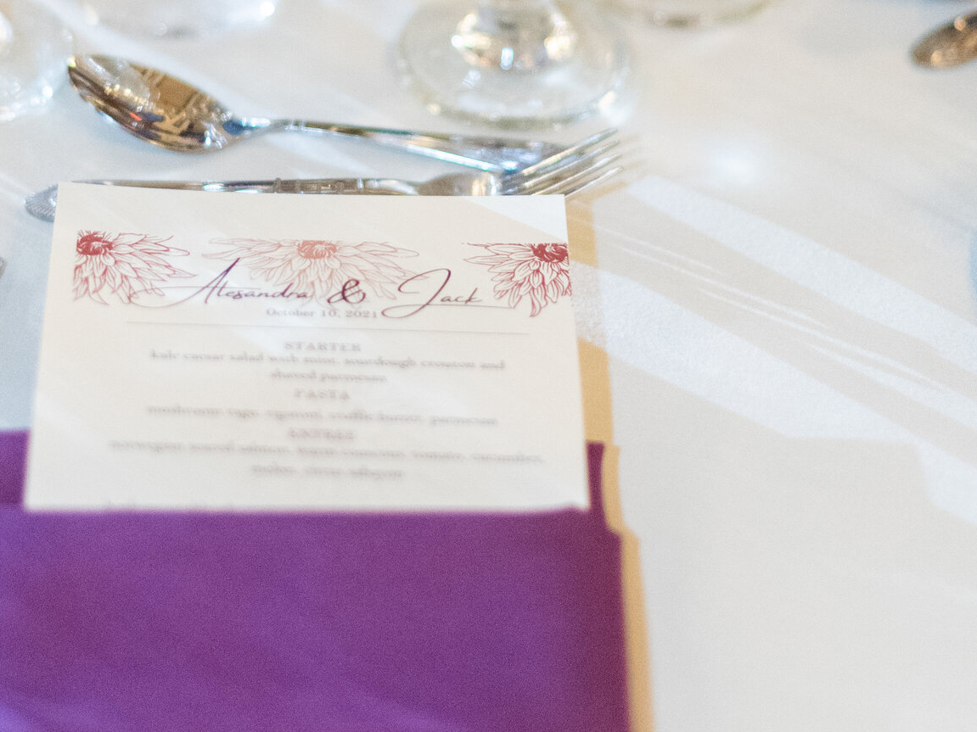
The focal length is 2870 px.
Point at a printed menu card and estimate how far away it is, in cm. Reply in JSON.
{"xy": [306, 354], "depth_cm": 74.0}
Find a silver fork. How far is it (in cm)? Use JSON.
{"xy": [459, 181], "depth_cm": 80.8}
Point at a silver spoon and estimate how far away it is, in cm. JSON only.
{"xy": [221, 128], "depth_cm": 83.1}
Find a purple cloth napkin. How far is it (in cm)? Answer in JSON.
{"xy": [268, 663], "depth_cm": 66.5}
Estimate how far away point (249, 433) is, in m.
0.718
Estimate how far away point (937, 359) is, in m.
0.760
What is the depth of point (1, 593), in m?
0.677
